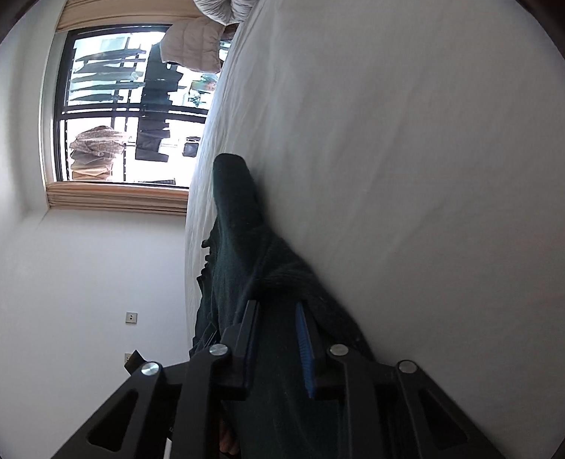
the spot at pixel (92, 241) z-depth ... 66.3 inches
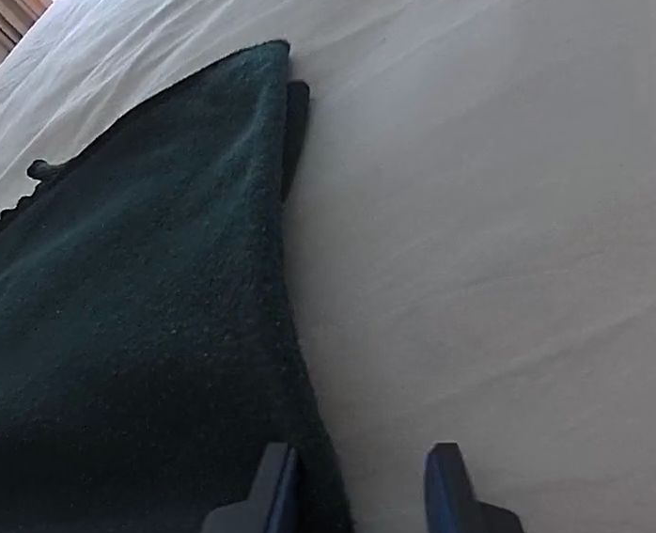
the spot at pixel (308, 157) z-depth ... 8.9 inches
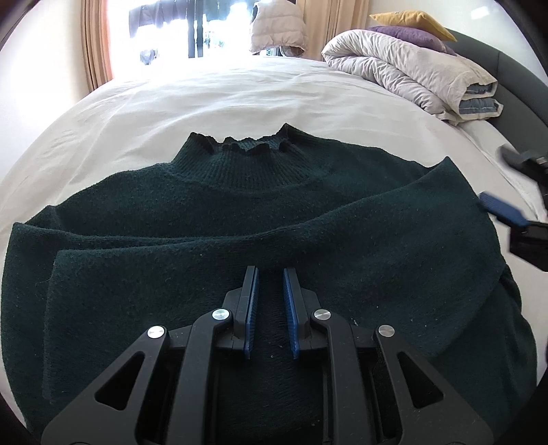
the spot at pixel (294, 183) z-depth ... 6.3 inches
